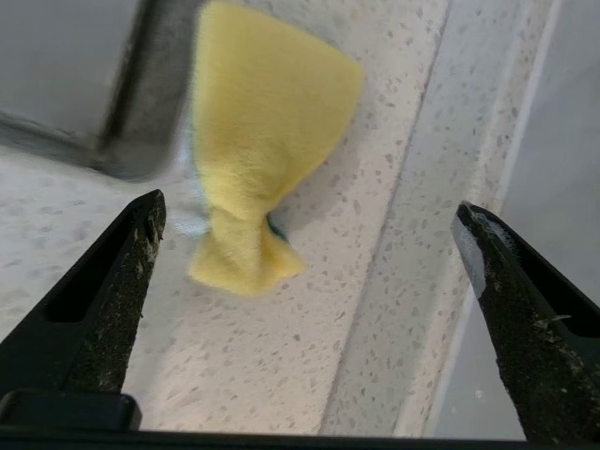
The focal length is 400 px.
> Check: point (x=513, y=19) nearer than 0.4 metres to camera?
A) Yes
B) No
A
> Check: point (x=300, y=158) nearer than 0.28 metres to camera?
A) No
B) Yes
B
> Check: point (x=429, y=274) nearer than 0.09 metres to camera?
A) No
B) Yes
A
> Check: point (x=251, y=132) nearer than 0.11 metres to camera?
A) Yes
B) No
B
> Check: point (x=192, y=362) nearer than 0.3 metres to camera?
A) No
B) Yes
B
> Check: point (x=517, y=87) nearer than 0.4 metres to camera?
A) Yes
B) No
A
